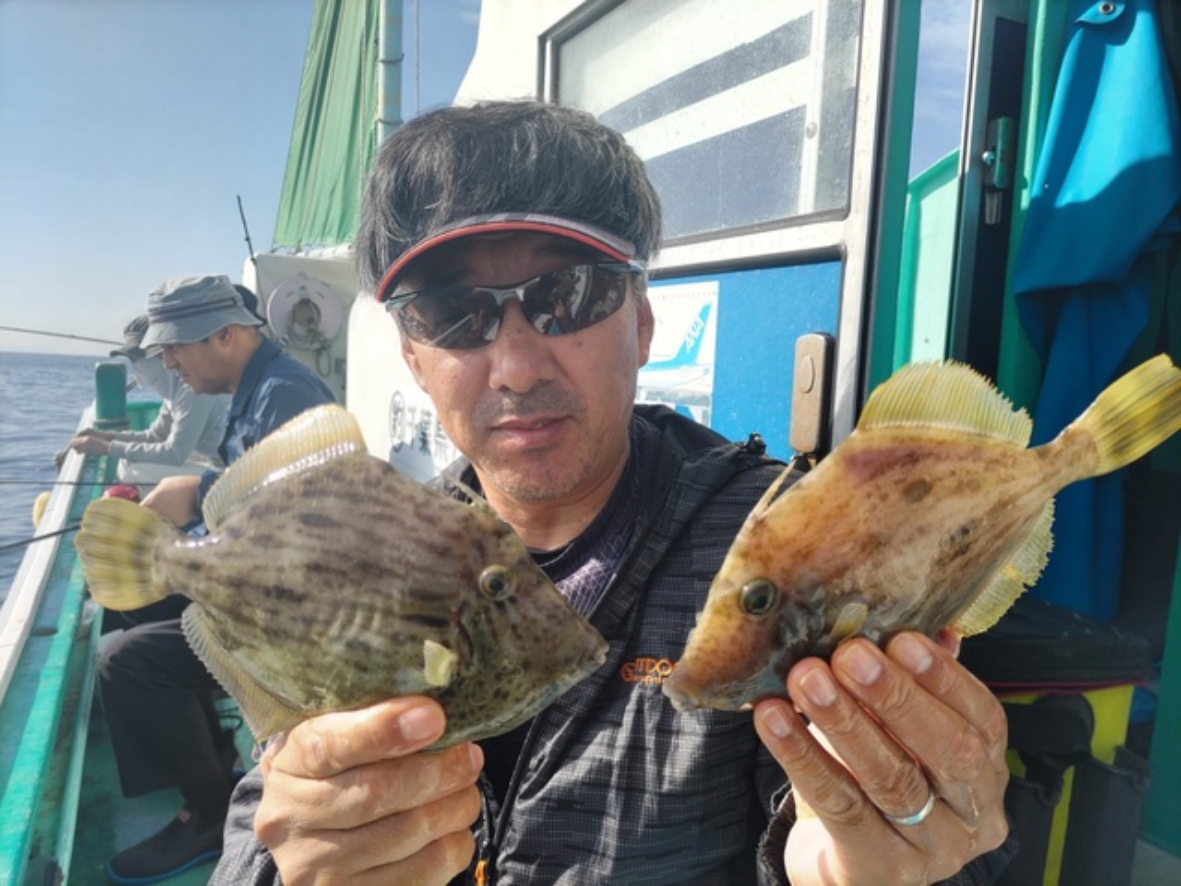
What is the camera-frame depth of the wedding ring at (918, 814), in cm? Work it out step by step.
Edge pixels: (887, 821), (936, 797)
Real size parallel to the image plane ≈ 2.1 cm
Size in pixels = sqrt((936 - 887)^2 + (821 - 797)^2) = 55 px
Focal length ≈ 890 px
Depth = focal length * real size / size in pixels = 890 * 2.1 / 55 = 34.0 cm
